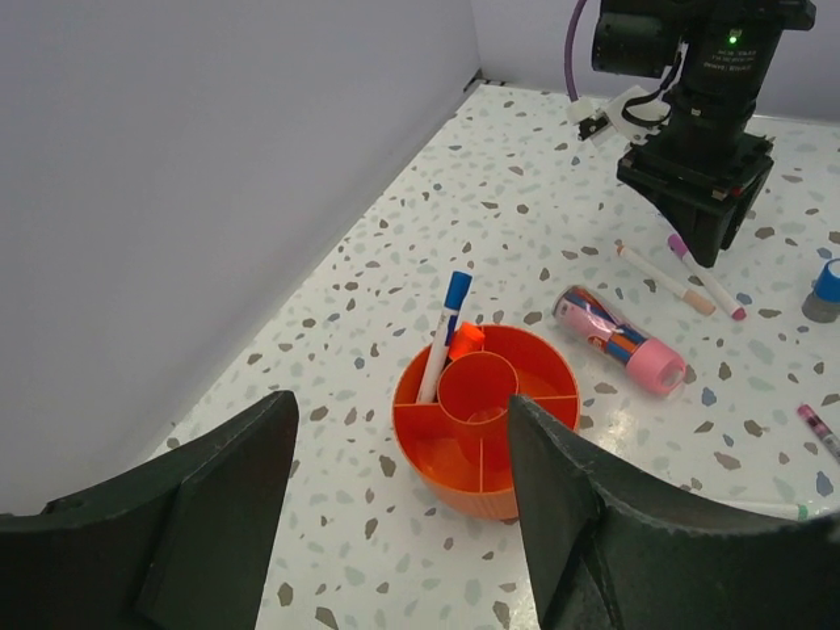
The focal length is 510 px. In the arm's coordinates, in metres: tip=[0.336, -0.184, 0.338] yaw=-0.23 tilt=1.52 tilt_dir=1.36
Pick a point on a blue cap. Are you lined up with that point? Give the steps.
Blue cap: pixel (460, 285)
Where the gripper would land if it went straight down: (524, 603)
Offset right in the image ~ -0.012 m
Offset up in the image ~ 0.214 m
Image right, in the arm's axes = (cos(yaw), sin(yaw)) = (cos(-0.23), sin(-0.23)) = (0.974, -0.228)
Image up, in the arm's axes = (-sin(yaw), cos(yaw)) = (0.228, 0.974)
Move = offset right * image right + offset up * image up = -0.012 * (0.974, -0.228) + 0.214 * (0.228, 0.974) = (0.037, 0.211) m
Target = tip + move = (0.336, -0.184) + (0.037, 0.211) = (0.373, 0.027) m
Distance to move = sqrt(0.037**2 + 0.211**2) = 0.214 m
Lined up (within 0.02 m)? 0.214 >= 0.02, so no
